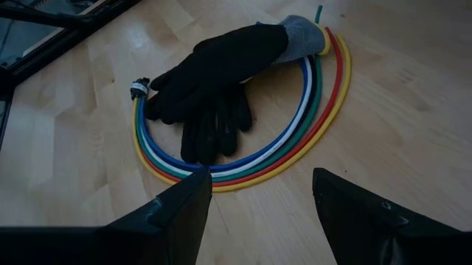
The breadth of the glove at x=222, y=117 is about 0.087 meters.
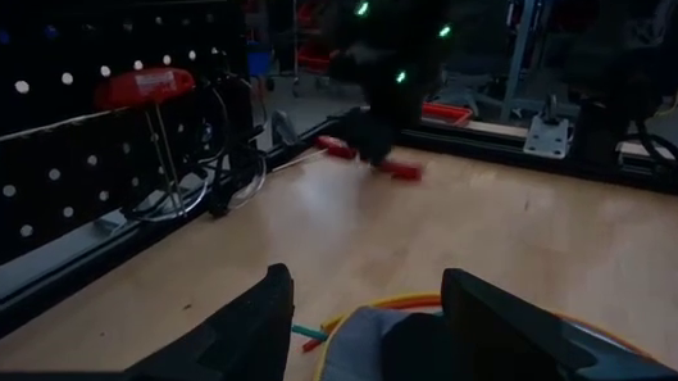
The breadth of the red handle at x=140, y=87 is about 0.025 meters.
